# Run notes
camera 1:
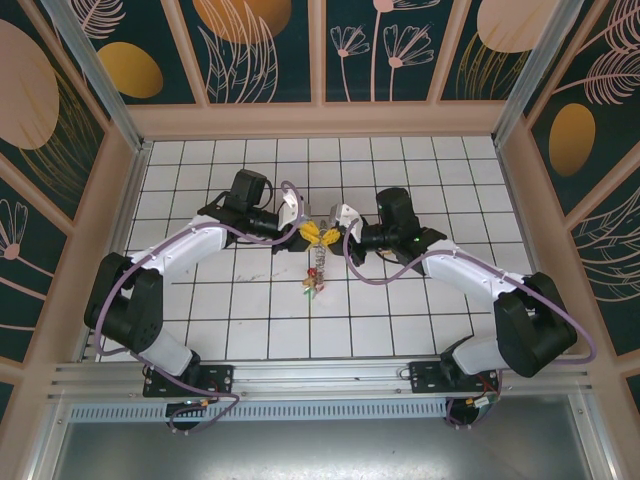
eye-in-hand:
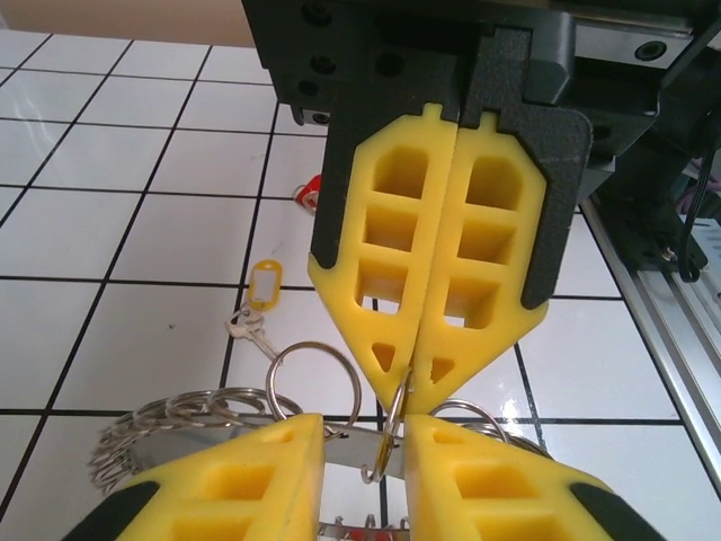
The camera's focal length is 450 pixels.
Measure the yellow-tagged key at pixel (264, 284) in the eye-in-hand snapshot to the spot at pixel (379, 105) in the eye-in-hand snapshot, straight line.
26.0 centimeters
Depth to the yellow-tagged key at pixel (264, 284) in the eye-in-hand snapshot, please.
33.6 centimeters
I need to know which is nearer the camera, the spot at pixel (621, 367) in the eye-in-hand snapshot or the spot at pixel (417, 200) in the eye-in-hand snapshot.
the spot at pixel (417, 200) in the eye-in-hand snapshot
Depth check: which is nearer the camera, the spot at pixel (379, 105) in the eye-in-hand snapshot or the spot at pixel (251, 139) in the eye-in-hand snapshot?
the spot at pixel (379, 105) in the eye-in-hand snapshot
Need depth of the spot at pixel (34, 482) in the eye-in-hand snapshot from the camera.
23.9 centimeters
